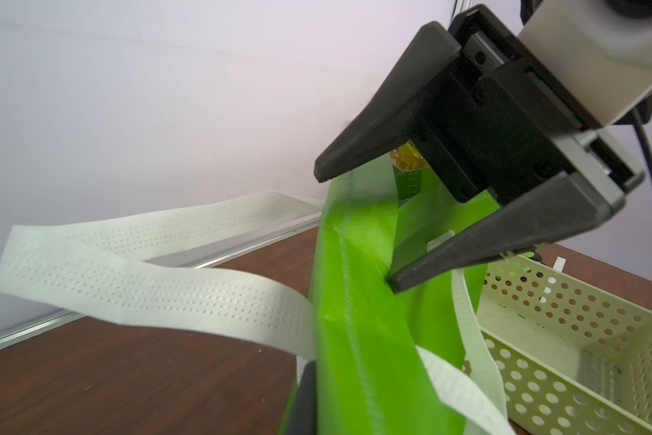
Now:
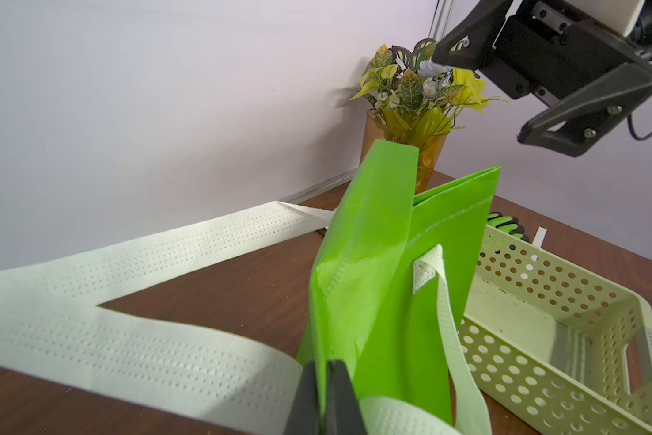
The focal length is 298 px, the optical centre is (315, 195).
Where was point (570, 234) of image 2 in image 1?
[591, 265]
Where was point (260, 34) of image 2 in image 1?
[281, 68]
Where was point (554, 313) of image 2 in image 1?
[577, 340]
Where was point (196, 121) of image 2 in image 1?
[220, 143]
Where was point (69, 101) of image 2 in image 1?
[113, 120]
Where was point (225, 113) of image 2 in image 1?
[246, 137]
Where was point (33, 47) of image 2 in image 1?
[89, 72]
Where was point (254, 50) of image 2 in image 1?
[274, 81]
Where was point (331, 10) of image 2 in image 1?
[345, 48]
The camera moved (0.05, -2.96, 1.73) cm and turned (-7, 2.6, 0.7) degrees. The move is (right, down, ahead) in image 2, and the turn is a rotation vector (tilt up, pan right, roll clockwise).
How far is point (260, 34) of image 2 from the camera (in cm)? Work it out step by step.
Match in image 1: (281, 68)
Lens distortion: small, but non-square pixels can throw off triangulation
Depth by eye ~ 44.7 cm
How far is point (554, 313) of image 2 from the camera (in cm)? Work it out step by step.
Match in image 1: (577, 340)
Lens distortion: small, but non-square pixels can throw off triangulation
Depth by eye ~ 43.3 cm
